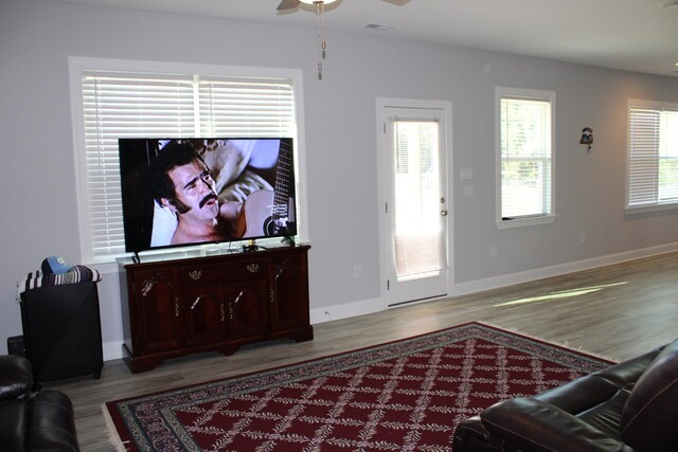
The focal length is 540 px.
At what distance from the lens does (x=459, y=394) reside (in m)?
3.29

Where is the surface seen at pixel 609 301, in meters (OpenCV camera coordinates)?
(2.72, 0.76, 5.45)

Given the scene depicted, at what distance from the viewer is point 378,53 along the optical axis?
5.30 meters

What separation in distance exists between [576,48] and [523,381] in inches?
169

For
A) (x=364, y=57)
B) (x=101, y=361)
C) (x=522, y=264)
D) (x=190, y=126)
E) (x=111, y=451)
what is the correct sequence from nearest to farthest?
(x=111, y=451)
(x=101, y=361)
(x=190, y=126)
(x=364, y=57)
(x=522, y=264)

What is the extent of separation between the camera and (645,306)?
205 inches

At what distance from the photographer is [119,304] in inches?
167

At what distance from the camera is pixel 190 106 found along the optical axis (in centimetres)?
443

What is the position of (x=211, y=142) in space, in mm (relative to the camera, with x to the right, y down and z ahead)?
(-986, -646, 4188)

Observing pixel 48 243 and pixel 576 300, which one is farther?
pixel 576 300

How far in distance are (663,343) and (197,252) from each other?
364 cm

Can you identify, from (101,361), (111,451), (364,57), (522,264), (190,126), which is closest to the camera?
(111,451)

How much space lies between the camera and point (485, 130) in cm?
617

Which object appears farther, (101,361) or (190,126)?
(190,126)

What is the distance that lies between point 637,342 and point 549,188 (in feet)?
9.87

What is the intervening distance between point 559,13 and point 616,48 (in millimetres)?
1907

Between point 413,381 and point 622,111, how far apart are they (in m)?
6.01

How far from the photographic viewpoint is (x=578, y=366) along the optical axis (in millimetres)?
3654

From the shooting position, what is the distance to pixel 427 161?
570 cm

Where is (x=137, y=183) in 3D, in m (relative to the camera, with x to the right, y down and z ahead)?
(-1.46, -0.31, 3.92)

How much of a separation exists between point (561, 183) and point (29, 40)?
236 inches

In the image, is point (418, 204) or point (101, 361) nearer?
point (101, 361)

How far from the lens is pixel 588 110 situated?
7.19m
